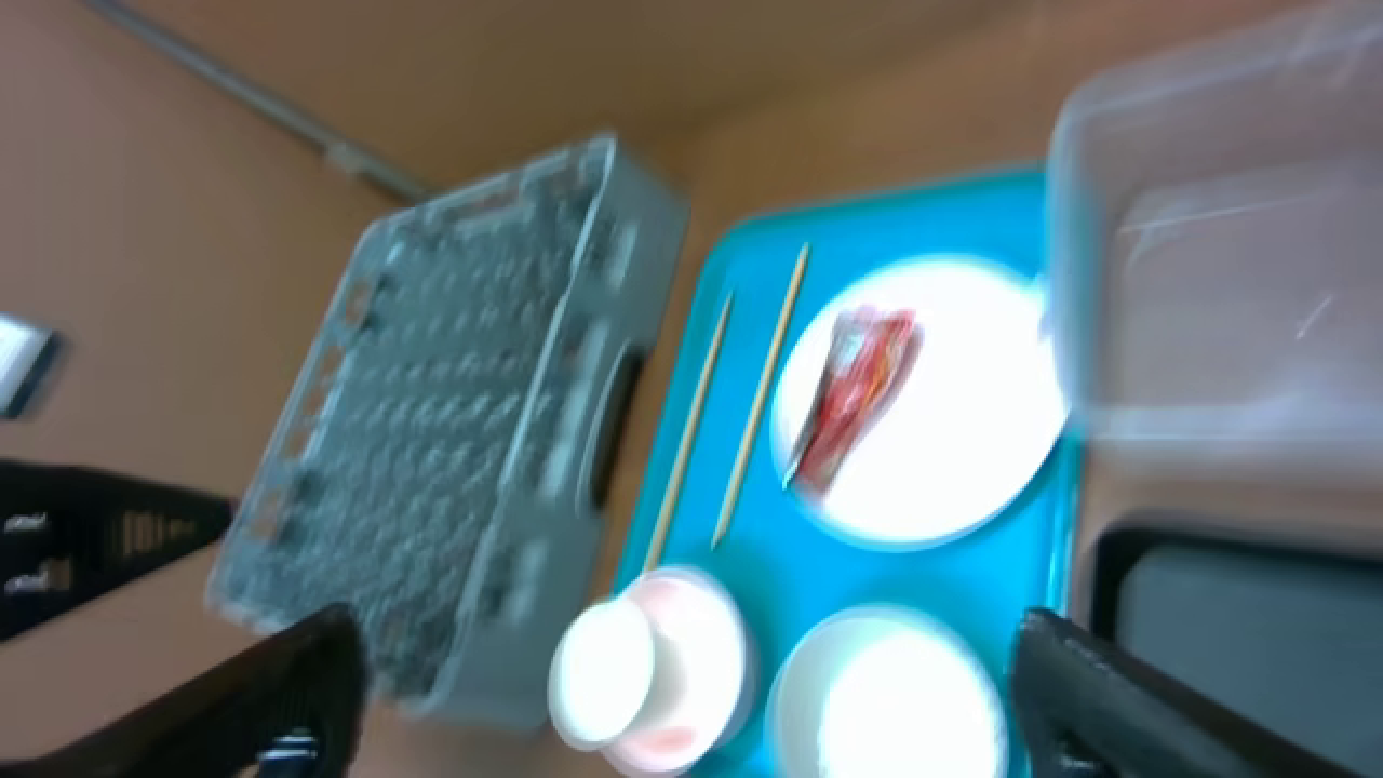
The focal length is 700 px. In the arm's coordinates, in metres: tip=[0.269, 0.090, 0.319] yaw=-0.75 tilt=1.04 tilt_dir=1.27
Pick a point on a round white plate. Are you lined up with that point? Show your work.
Round white plate: pixel (947, 454)
Going straight down, the gripper lands at: (1099, 709)
Gap right in the picture ≈ -0.050 m
Gap up in the picture ≈ 0.140 m
Picture right, in the arm's axes = (cos(yaw), sin(yaw)) = (cos(-0.75), sin(-0.75)) = (0.732, -0.682)
Picture up, in the arm's axes = (-sin(yaw), cos(yaw)) = (0.682, 0.732)
Move = gap right · picture right + gap up · picture up = -0.050 · (0.732, -0.682) + 0.140 · (0.682, 0.732) = (0.059, 0.137) m
Target = tip + move = (0.269, 0.090) + (0.059, 0.137) = (0.328, 0.227) m
Distance to move = √(0.059² + 0.137²) = 0.149 m
Lined up (within 0.02 m)? 0.149 ≥ 0.02, so no
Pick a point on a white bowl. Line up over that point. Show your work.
White bowl: pixel (887, 709)
Going straight down, the gripper lands at: (1099, 709)
Gap right in the picture ≈ -0.103 m
Gap up in the picture ≈ 0.001 m
Picture right, in the arm's axes = (cos(yaw), sin(yaw)) = (cos(-0.75), sin(-0.75)) = (0.732, -0.682)
Picture up, in the arm's axes = (-sin(yaw), cos(yaw)) = (0.682, 0.732)
Move = gap right · picture right + gap up · picture up = -0.103 · (0.732, -0.682) + 0.001 · (0.682, 0.732) = (-0.075, 0.071) m
Target = tip + move = (0.269, 0.090) + (-0.075, 0.071) = (0.194, 0.161) m
Distance to move = √((-0.075)² + 0.071²) = 0.103 m
Lined up before the move (within 0.02 m)? 0.103 ≥ 0.02, so no
